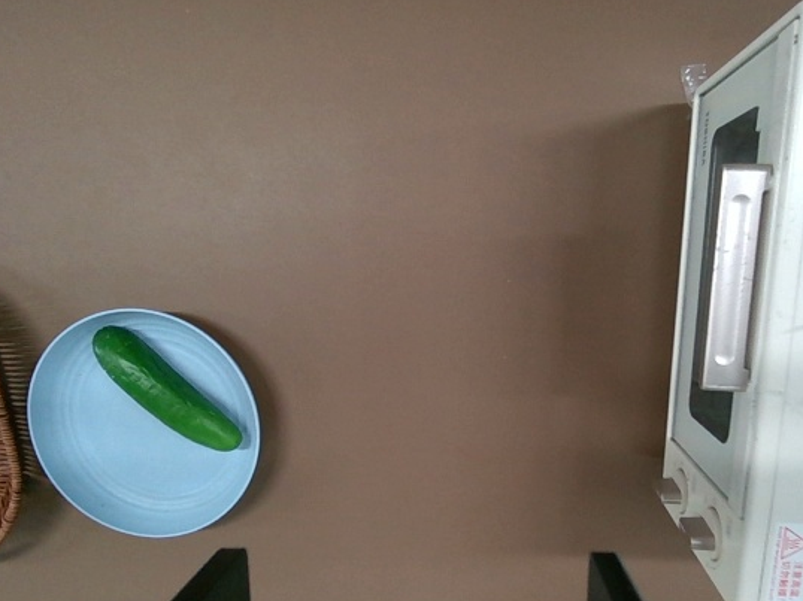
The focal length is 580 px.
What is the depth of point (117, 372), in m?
0.494
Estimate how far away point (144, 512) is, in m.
0.550
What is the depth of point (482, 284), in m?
0.527
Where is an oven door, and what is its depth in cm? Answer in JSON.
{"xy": [723, 303], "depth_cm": 33.8}
